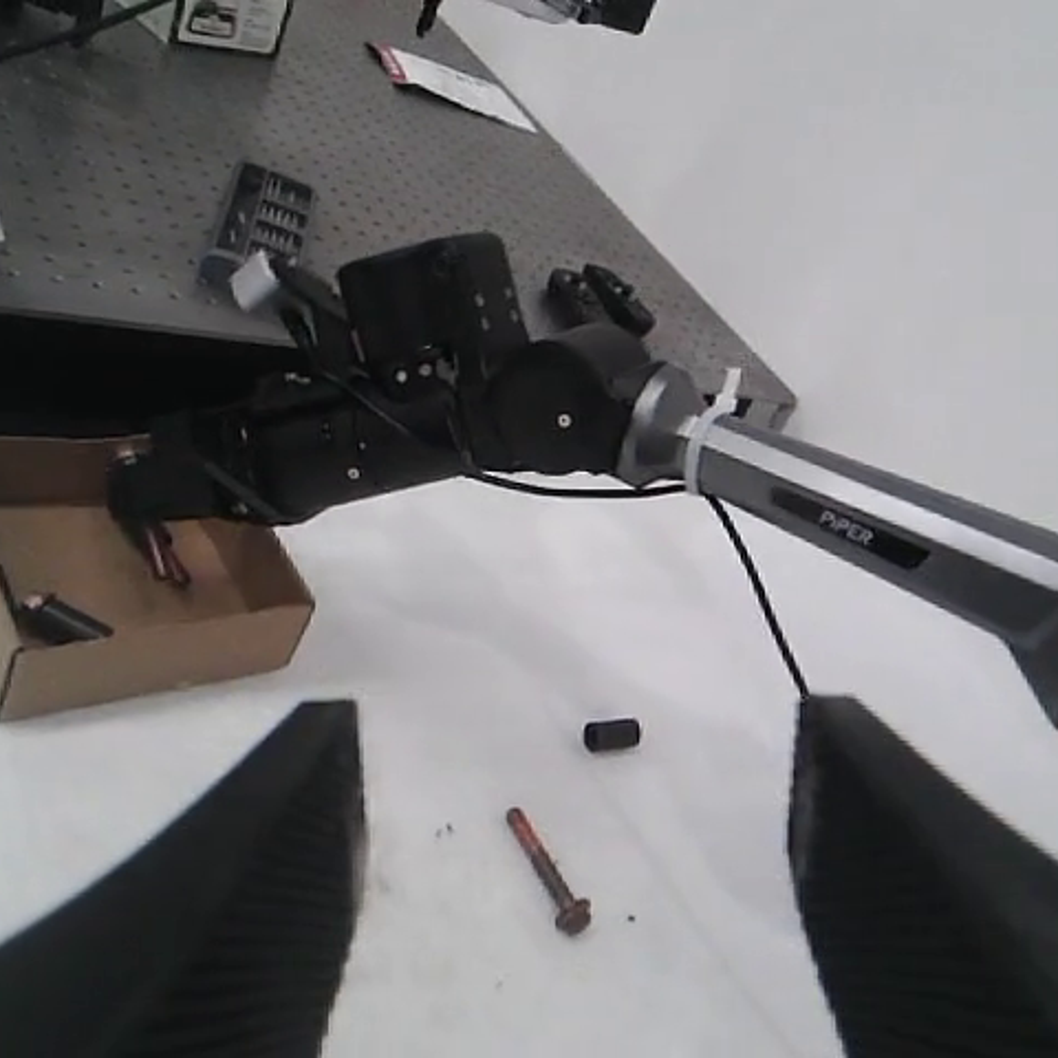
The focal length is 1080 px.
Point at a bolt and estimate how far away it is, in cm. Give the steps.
Position in the image: (574, 913)
Endpoints: (525, 813), (580, 931)
Span in pixels = √((580 − 525)² + (931 − 813)²) = 130 px
Actual span ≈ 7.1 cm
Distance from the camera = focal length × actual span ÷ span in pixels = 1080 × 7.1 ÷ 130 = 59.0 cm
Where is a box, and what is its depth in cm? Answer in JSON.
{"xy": [12, 501], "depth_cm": 59.5}
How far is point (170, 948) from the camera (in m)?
0.072
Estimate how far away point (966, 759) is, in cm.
82.3
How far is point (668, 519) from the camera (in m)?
0.910
